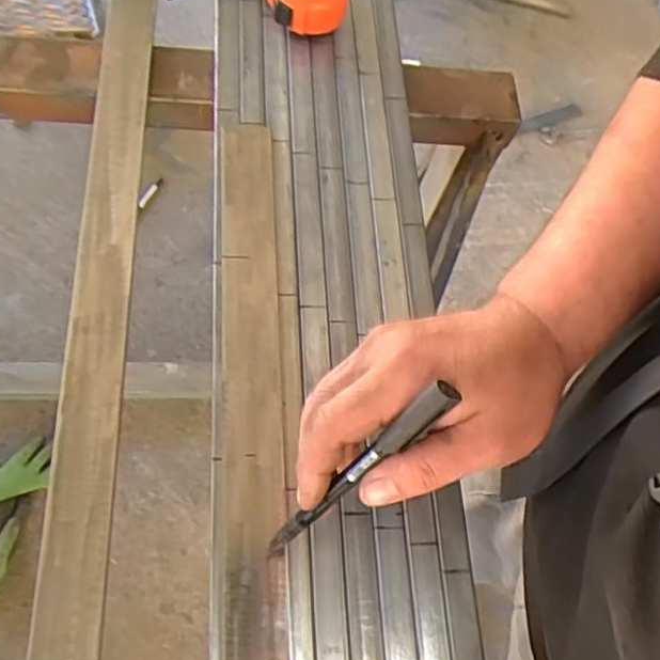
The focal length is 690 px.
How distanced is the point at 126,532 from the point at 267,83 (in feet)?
2.974

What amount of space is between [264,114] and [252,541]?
329 mm

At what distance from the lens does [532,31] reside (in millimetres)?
1839

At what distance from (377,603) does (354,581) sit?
19 millimetres

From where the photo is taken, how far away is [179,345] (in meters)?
1.361

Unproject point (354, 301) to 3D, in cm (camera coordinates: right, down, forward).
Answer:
(1.7, -2.0, 49.2)

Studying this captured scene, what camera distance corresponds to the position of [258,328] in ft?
1.513

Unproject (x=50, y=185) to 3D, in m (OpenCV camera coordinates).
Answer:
(-0.578, -0.300, 1.420)

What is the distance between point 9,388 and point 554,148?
132.5 cm

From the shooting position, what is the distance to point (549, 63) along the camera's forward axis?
1790 millimetres

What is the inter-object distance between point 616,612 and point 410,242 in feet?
0.991

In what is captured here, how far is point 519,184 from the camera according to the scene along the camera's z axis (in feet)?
5.364

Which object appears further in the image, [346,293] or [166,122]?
[166,122]

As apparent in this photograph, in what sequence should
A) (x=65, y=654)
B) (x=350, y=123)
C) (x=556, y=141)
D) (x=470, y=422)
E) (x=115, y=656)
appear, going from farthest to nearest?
(x=556, y=141), (x=115, y=656), (x=350, y=123), (x=65, y=654), (x=470, y=422)

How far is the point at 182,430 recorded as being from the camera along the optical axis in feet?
4.274

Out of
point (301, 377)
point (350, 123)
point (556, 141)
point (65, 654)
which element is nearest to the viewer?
point (65, 654)

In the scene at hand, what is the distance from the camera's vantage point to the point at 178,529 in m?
1.214

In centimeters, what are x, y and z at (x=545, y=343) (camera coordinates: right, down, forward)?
(10.8, 0.7, 34.7)

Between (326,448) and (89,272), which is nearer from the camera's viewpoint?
(326,448)

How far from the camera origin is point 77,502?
424 mm

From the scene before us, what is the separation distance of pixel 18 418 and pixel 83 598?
0.948 m

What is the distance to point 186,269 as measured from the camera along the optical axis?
4.653 feet

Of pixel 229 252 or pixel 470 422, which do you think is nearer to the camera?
pixel 470 422
